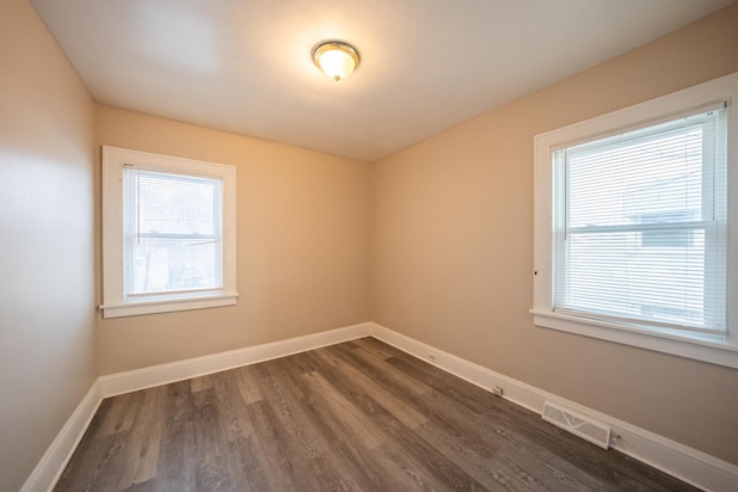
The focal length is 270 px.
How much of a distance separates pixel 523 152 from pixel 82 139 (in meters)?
3.49

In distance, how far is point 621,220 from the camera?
1.74m

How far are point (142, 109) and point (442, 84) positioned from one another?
267 cm

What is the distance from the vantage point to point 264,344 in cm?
314

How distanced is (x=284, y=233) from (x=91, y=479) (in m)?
2.38

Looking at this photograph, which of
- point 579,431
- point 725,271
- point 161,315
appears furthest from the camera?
point 161,315

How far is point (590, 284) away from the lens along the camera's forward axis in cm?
189

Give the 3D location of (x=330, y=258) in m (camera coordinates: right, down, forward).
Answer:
(-0.53, 0.18, 3.66)

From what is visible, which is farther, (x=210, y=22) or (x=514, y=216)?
(x=514, y=216)

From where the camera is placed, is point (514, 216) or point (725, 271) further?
point (514, 216)

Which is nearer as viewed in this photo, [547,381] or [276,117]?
[547,381]

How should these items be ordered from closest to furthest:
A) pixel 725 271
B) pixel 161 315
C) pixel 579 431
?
pixel 725 271
pixel 579 431
pixel 161 315

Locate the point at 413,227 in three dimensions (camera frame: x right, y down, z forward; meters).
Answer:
(0.57, -0.23, 3.32)

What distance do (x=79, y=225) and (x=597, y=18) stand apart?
11.9ft

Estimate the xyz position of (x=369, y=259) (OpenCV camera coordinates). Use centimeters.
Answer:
(1, 21, 403)

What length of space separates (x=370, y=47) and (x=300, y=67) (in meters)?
0.53

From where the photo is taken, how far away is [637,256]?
5.54 feet

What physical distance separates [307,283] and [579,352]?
2835mm

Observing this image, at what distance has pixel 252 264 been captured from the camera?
10.2ft

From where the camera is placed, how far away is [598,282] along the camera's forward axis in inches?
72.7

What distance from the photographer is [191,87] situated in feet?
7.03

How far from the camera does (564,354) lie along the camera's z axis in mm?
1960

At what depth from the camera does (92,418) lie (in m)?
2.08
